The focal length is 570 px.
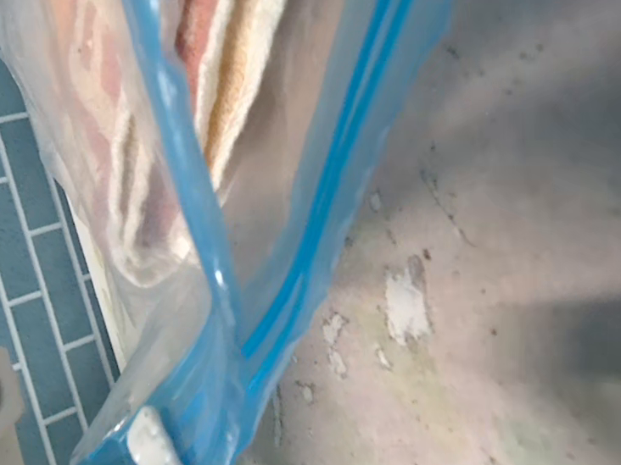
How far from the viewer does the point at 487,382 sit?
120 mm

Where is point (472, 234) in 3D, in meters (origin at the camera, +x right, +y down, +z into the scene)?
(0.029, 0.000, 0.111)

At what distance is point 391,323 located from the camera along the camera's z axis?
14.1cm

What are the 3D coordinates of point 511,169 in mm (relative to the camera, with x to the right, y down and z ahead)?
(32, -10, 100)

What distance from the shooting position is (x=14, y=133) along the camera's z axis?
59.7cm

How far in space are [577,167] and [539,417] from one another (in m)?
0.045

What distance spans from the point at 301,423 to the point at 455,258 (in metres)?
0.110

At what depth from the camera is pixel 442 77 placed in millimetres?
105

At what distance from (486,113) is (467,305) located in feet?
0.120

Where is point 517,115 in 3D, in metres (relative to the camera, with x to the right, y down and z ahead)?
(0.032, -0.018, 0.096)

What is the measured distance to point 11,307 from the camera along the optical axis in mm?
583

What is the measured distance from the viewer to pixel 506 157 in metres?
0.100

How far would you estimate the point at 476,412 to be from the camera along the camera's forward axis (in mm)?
126

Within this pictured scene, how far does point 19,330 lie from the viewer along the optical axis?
0.584 m

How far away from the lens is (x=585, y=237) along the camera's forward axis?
0.092m
